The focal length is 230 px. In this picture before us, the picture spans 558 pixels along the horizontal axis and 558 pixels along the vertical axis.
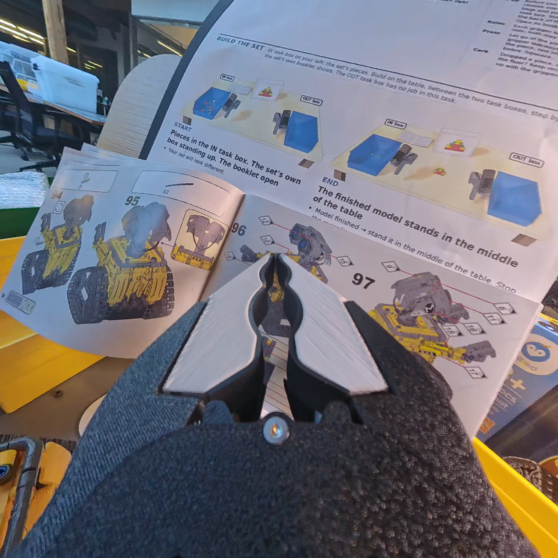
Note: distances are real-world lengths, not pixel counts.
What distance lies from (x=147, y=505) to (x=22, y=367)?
30.6 centimetres

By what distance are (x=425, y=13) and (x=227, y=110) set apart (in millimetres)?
152

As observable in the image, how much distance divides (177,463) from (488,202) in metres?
0.181

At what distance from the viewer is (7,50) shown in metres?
2.977

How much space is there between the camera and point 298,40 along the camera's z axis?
17.4 centimetres

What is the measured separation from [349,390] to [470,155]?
156 mm

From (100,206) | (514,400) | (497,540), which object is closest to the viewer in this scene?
(497,540)

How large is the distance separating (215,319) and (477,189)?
159 mm

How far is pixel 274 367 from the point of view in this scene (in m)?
0.149

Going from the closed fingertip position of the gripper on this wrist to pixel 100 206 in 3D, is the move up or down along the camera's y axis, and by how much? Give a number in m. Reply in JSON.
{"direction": "up", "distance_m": 0.038}

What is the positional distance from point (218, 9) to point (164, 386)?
0.291m

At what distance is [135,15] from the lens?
13.098ft

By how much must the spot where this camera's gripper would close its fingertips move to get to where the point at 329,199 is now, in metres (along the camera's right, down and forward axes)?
(0.033, -0.038, 0.002)

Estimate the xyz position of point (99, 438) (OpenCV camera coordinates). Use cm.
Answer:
(-4.1, 3.6, 5.4)

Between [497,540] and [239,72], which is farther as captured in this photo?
[239,72]

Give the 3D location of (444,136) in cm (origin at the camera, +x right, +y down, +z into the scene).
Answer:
(10.0, -8.6, 14.1)

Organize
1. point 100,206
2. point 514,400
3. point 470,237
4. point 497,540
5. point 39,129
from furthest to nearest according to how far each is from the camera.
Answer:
point 39,129
point 514,400
point 100,206
point 470,237
point 497,540

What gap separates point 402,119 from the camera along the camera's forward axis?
0.486 ft

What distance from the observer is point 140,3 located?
12.700ft

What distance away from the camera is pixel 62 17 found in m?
3.379

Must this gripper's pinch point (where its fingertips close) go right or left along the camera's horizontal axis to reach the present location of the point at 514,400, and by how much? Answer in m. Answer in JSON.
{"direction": "right", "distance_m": 0.281}

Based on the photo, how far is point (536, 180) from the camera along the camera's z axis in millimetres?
127

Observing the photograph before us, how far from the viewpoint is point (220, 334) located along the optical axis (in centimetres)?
8.0

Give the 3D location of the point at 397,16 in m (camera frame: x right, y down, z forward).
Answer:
(0.083, -0.185, 0.165)

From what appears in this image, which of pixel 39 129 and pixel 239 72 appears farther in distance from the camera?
pixel 39 129

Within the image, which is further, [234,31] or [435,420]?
[234,31]

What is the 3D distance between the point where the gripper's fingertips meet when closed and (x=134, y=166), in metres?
0.126
